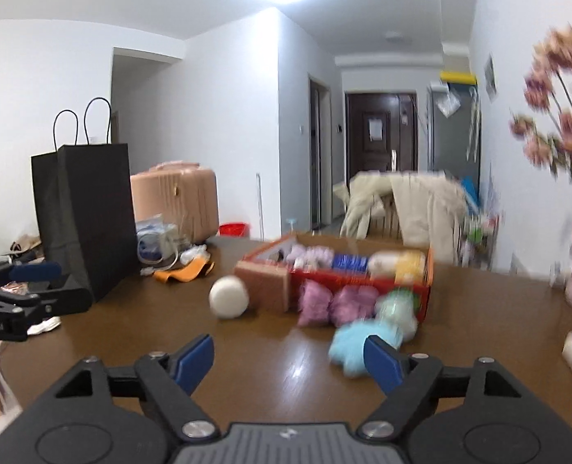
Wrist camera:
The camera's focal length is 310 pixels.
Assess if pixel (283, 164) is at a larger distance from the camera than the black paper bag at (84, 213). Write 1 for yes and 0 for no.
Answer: 1
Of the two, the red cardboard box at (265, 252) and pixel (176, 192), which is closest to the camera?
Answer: red cardboard box at (265, 252)
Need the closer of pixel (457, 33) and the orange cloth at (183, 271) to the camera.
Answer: orange cloth at (183, 271)
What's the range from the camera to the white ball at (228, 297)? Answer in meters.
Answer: 0.464
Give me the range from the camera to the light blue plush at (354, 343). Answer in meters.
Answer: 0.344
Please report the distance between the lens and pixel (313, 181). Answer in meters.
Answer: 4.022
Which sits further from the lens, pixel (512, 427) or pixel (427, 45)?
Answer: pixel (427, 45)
